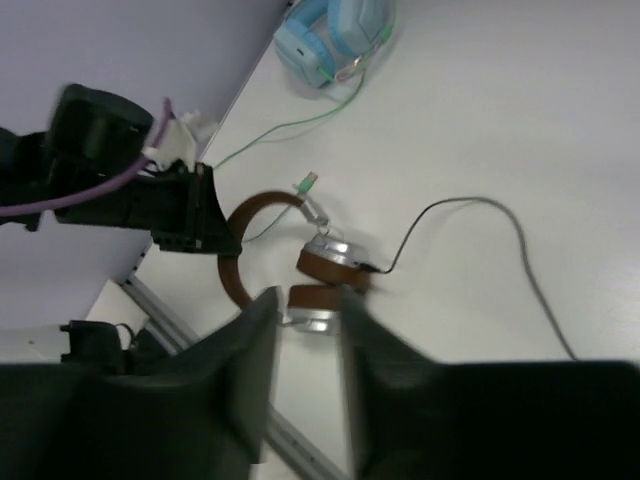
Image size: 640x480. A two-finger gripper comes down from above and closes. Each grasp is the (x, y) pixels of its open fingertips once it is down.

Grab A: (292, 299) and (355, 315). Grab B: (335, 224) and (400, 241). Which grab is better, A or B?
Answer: A

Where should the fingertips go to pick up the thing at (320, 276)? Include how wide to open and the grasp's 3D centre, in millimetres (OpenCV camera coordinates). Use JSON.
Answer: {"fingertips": [[297, 275], [355, 295]], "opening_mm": 81, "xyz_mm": [3, 45, 422]}

